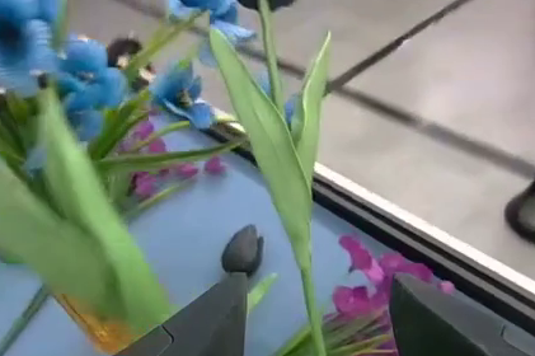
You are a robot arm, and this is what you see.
Operator: Tell me which is closer to the gripper: the leaf seen at 261,118 or the dark bud seen at 242,258.
Robot: leaf
